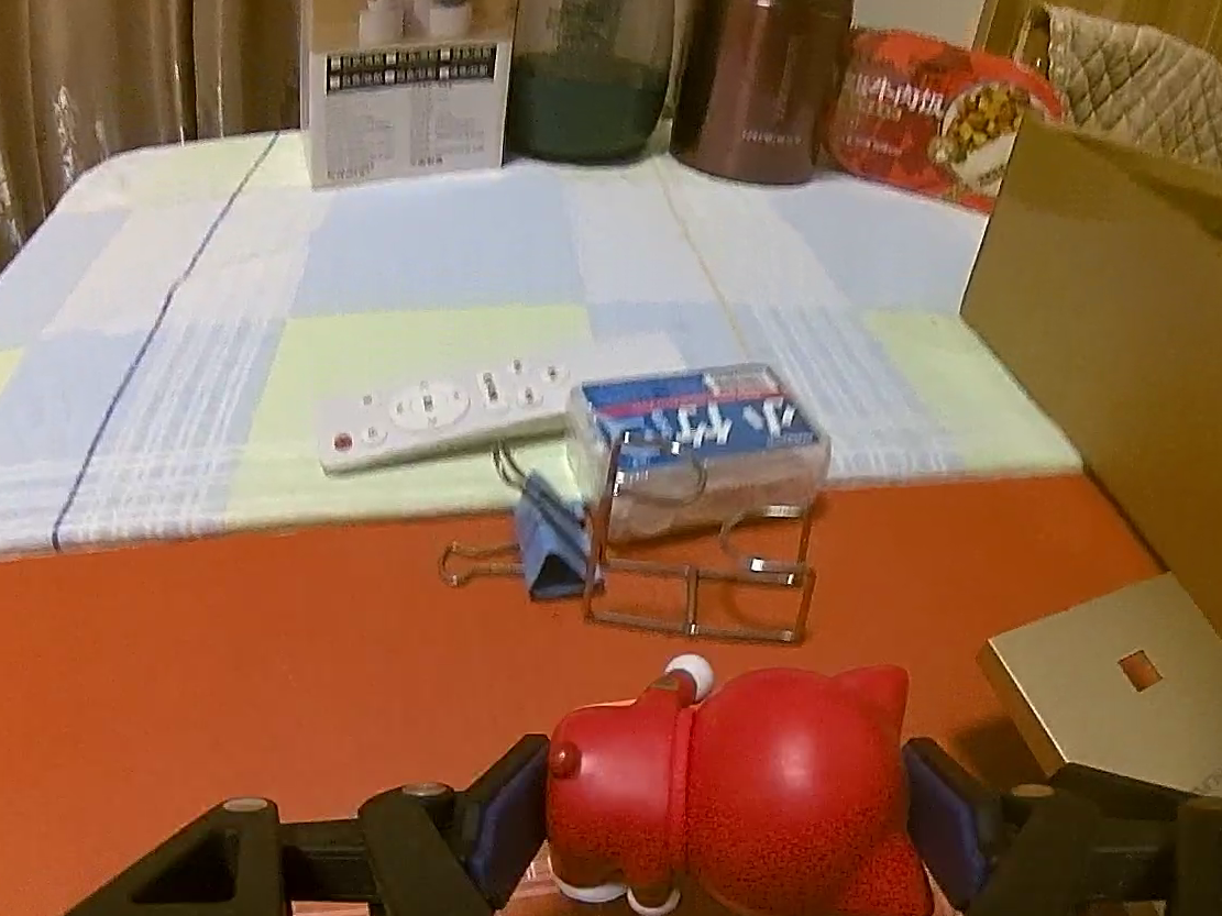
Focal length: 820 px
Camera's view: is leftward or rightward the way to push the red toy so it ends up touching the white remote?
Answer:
leftward
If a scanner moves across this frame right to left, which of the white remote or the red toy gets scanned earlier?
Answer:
the red toy
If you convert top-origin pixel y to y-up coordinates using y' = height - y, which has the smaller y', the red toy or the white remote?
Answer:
the red toy
